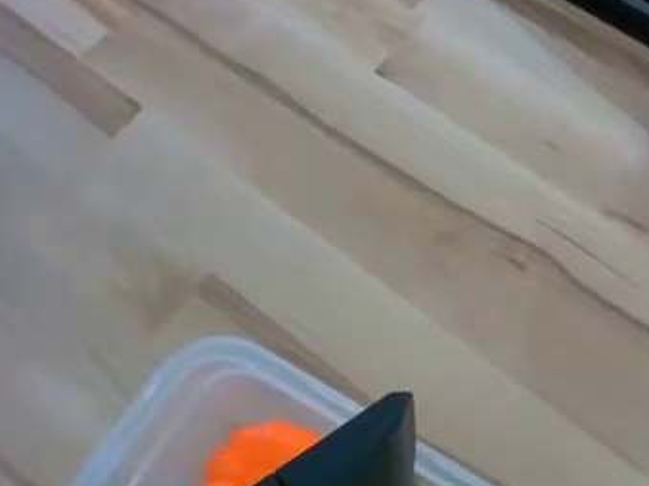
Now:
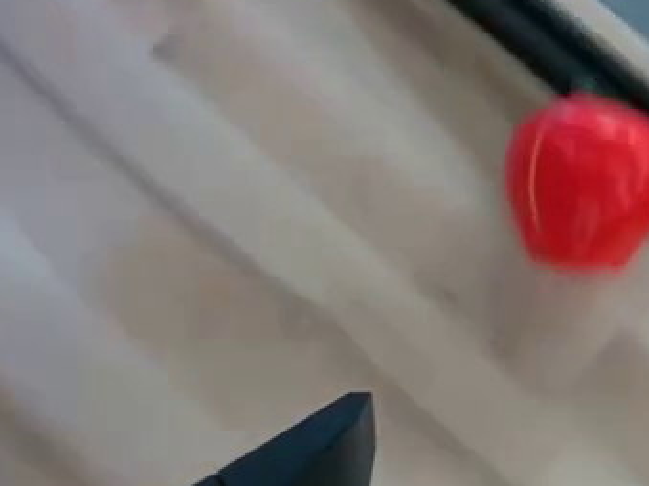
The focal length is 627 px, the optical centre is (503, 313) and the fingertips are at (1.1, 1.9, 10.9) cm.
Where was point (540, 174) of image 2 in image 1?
out of view
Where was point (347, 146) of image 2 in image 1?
[535, 121]
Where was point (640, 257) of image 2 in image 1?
out of view
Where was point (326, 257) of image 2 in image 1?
[531, 205]
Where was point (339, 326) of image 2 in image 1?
[550, 256]
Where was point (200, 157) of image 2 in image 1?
[419, 141]
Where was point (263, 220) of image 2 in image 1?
[476, 182]
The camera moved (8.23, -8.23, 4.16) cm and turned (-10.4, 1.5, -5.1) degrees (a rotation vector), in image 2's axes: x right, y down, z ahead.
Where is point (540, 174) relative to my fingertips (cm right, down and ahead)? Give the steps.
In image 1: out of view, so can't triangulate
Depth ≈ 20.3 cm
Right of the camera = (x − centre x) × depth / focal length = (540 − 503) × 20.3 / 627 = 1.2 cm
Down from the camera = (y − centre y) × depth / focal length = (174 − 313) × 20.3 / 627 = -4.5 cm
From the fingertips = (right, down, depth) − fingertips = (1.2, -4.5, 20.3) − (1.1, 1.9, 10.9) = (0.1, -6.4, 9.4) cm
Between the fingers? no
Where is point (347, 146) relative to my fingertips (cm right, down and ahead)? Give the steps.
In image 1: (535, 121)
Lens distortion: small
Without the rotation = (535, 121) rotated by (10.4, -1.5, 5.1) degrees = (544, -9)
Parallax in x = 544 − 347 = 197 px
Pixels from centre = 544 − 503 = 41 px
Depth = (focal length × move right − pixels from centre × move ahead) / parallax = (627 × 8.23 − 41 × 4.16) / 197 = (5160.21 − 170.56) / 197 = 4989.65 / 197 = 25.3 cm
Right of the camera = (x − centre x) × depth / focal length = (347 − 503) × 25.3 / 627 = -6.3 cm
Down from the camera = (y − centre y) × depth / focal length = (146 − 313) × 25.3 / 627 = -6.7 cm
From the fingertips = (right, down, depth) − fingertips = (-6.3, -6.7, 25.3) − (1.1, 1.9, 10.9) = (-7.4, -8.6, 14.4) cm
Between the fingers? no
